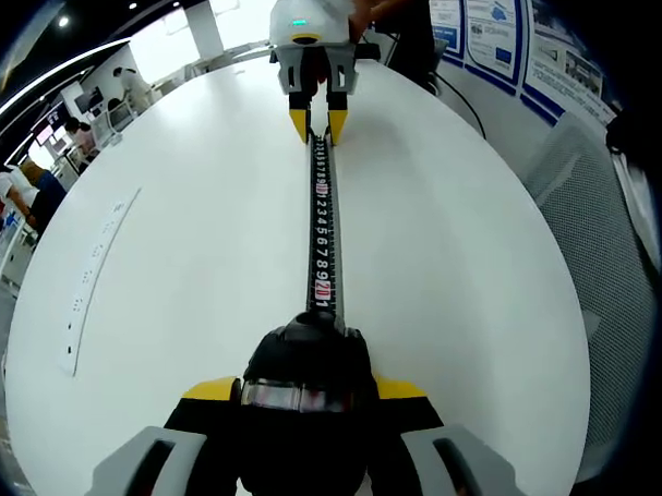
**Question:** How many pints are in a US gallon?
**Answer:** 8 pints

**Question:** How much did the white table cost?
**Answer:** The photo can't tell

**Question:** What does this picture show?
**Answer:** A black tape measure with white numbers is stretched between two grippers over a white table, with people and equipment in the room behind.

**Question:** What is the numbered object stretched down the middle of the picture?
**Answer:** A tape measure

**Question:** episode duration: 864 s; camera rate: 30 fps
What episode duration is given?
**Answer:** 864 s

**Question:** What distance is the spot at pixel (232, 130) from the camera at, in cm?
**Answer:** 33.3 cm.

**Question:** If you stretched a string from the spot at pixel (418, 365) straight to the tape measure at (304, 427), how long would it be, in cm?
**Answer:** 10.1 cm.

